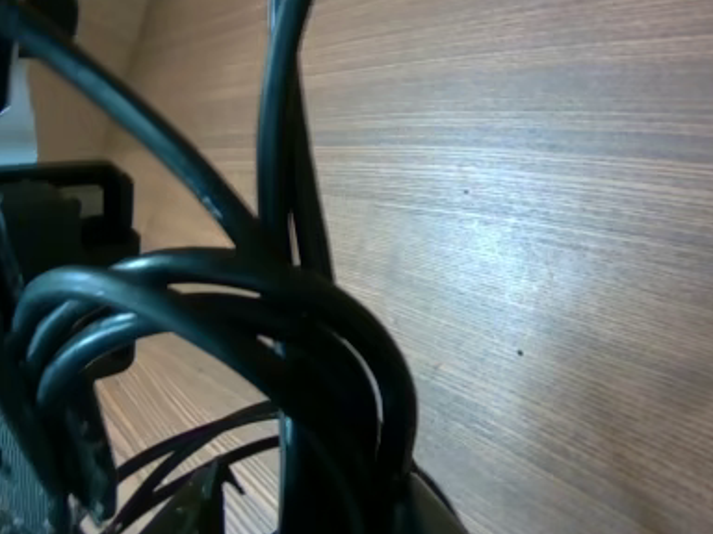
<question>How far off is the knot located at x=316, y=364 from the point at x=661, y=30 (millimeters)? Return JSON.</question>
<answer>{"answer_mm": 322}</answer>
<question>I want to know how far the point at x=569, y=91 is from the point at x=424, y=468. Give it in millimeters. Return JSON.</question>
<answer>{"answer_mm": 239}</answer>
<question>Need depth of the knot located at x=316, y=364 from the camera. Give it in millimeters. Return JSON.</question>
<answer>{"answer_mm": 92}</answer>
<question>The point at x=327, y=76 — depth (millimeters)? Return JSON.</question>
<answer>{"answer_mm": 533}</answer>
<question>How far does the point at x=424, y=468 lie from the point of view of this shot (millimeters)? Return JSON.</question>
<answer>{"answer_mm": 368}</answer>
<question>Estimate the camera's range to the point at x=420, y=36. Give it in millimeters. Return JSON.</question>
<answer>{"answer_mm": 462}</answer>
